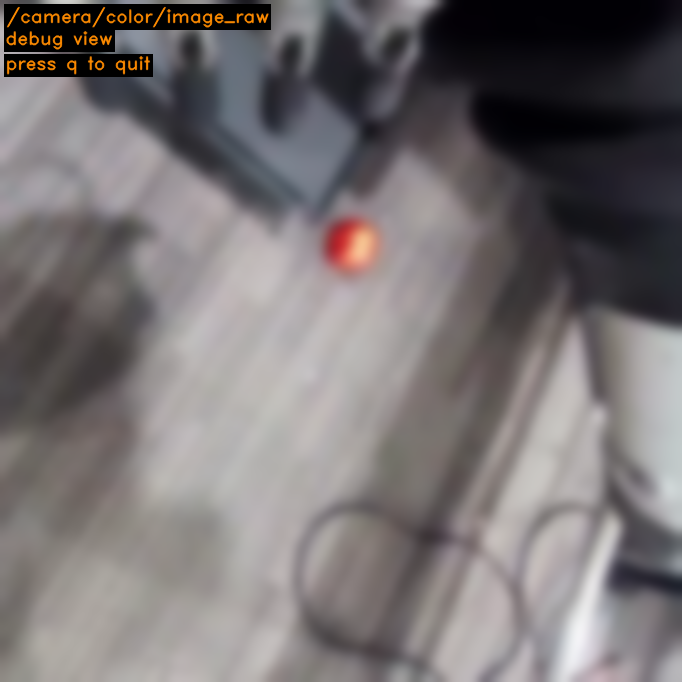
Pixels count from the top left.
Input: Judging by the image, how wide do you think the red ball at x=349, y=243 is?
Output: That'd be about 6.6 centimeters.
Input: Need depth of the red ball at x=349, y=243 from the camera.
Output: It's roughly 71.0 centimeters from the lens.
